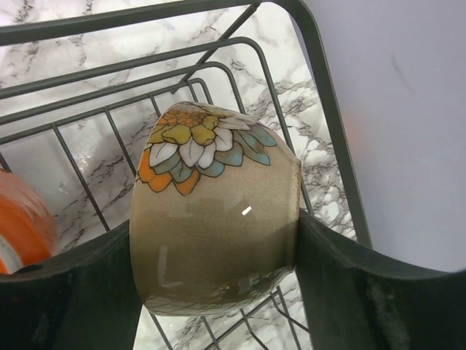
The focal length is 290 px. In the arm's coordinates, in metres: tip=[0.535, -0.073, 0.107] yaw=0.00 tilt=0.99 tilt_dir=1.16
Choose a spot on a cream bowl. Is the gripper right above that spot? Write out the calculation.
Cream bowl: pixel (218, 233)
Spot straight below the gripper: (223, 214)
Gap right in the picture ≈ -0.024 m
Gap up in the picture ≈ -0.001 m
Picture right, in the arm's axes = (cos(yaw), sin(yaw)) = (cos(0.00), sin(0.00)) = (1.000, 0.000)
Picture up, in the arm's axes = (-sin(yaw), cos(yaw)) = (0.000, 1.000)
Move = gap right × picture right + gap up × picture up = -0.024 × (1.000, 0.000) + (-0.001) × (0.000, 1.000) = (-0.024, -0.001) m
New position = tip + move = (0.535, -0.073) + (-0.024, -0.001) = (0.511, -0.074) m
Distance to move = √((-0.024)² + (-0.001)²) = 0.024 m
Lined up (within 0.02 m)? 0.024 ≥ 0.02, so no
